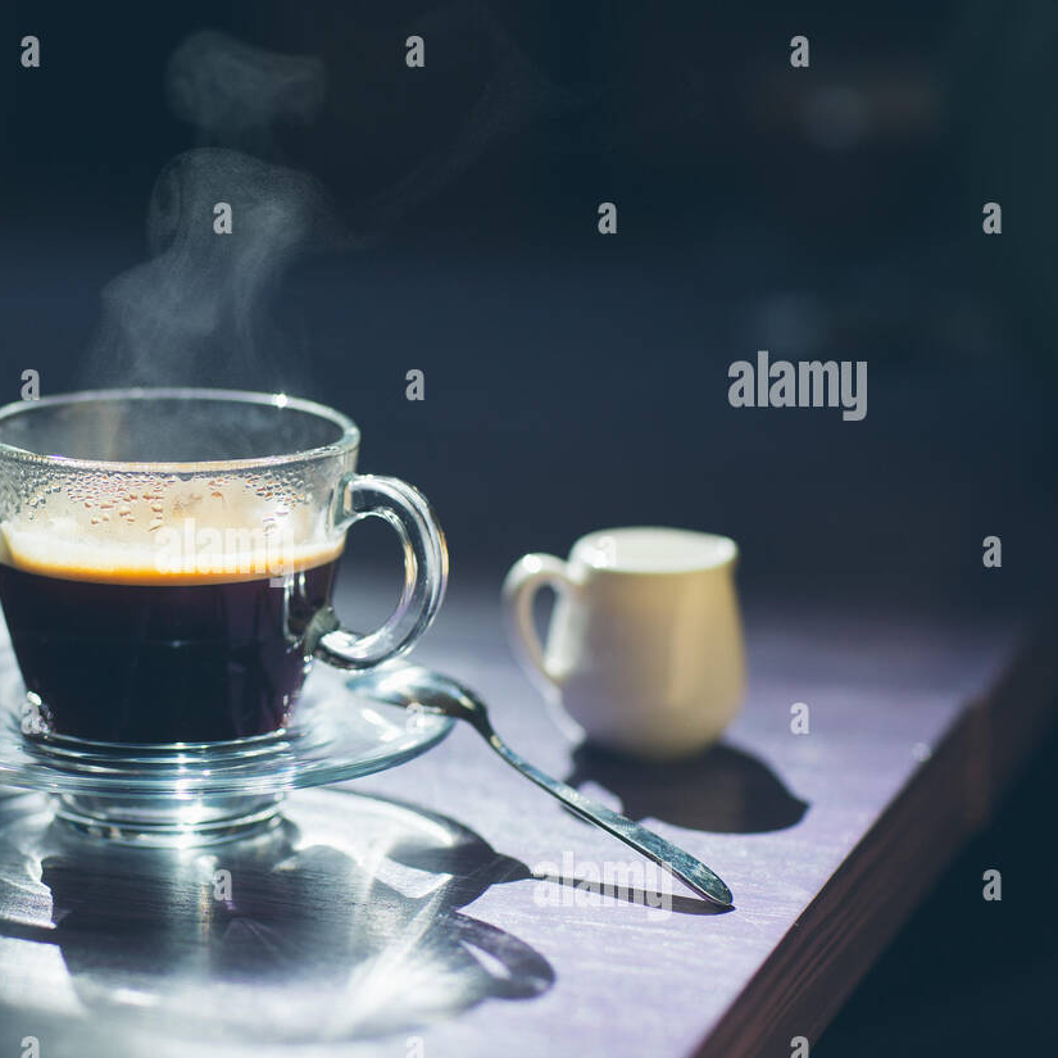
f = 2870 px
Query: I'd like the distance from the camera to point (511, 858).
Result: 64.9 cm.
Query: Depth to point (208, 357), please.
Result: 74.4 cm.
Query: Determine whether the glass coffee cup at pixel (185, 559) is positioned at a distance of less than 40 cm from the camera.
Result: No.
